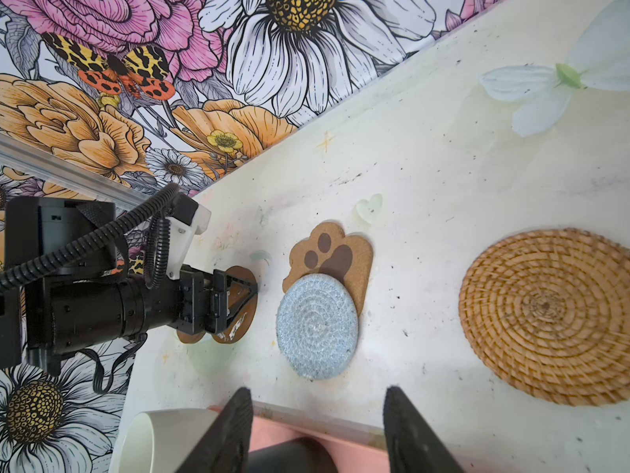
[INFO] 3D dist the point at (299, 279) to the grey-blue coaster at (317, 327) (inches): 2.3
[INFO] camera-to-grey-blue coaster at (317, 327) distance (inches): 11.0
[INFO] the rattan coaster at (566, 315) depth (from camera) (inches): 6.7
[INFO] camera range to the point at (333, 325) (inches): 10.5
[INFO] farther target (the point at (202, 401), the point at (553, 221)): point at (202, 401)
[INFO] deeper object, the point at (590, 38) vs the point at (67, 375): point at (67, 375)
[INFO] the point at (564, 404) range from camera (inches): 6.2
